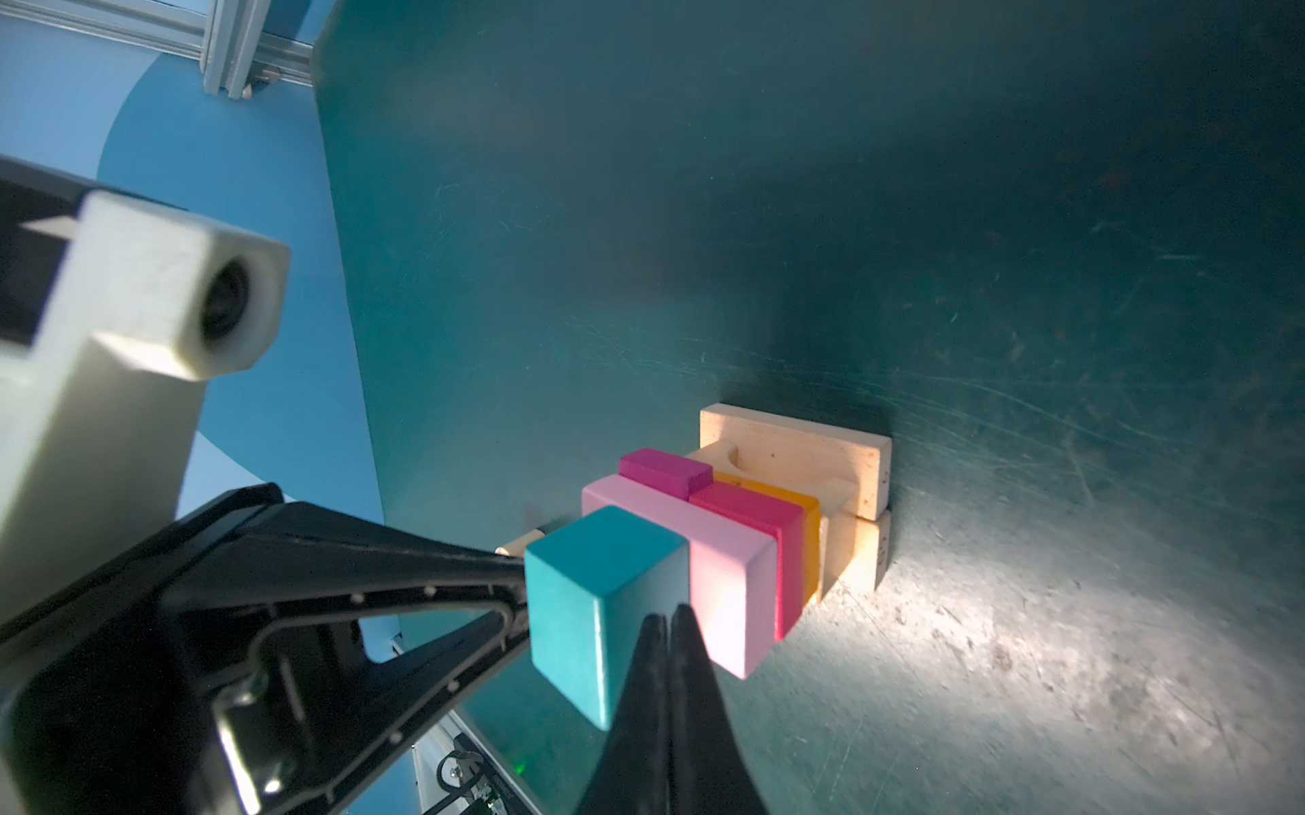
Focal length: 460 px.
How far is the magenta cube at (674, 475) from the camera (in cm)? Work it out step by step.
Physical size ≈ 3.0 cm
Edges: (619, 460), (708, 485)
Size in pixels = √((708 − 619)² + (485 − 460)²) = 92 px
Distance = focal length × physical size / size in pixels = 460 × 3.0 / 92 = 15.0 cm
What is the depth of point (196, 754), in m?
0.089
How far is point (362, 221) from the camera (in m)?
0.500
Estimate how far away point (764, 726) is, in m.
0.221
